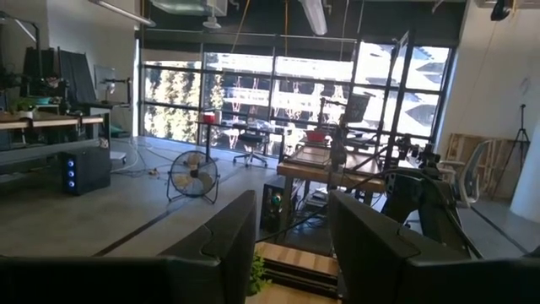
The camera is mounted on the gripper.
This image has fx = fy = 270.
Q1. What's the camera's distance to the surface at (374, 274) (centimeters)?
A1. 7.0 centimeters

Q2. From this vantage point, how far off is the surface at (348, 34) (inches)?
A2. 168.3 inches

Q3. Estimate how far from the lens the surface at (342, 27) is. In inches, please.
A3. 168.1 inches

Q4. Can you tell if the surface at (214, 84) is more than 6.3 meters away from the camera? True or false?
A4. False

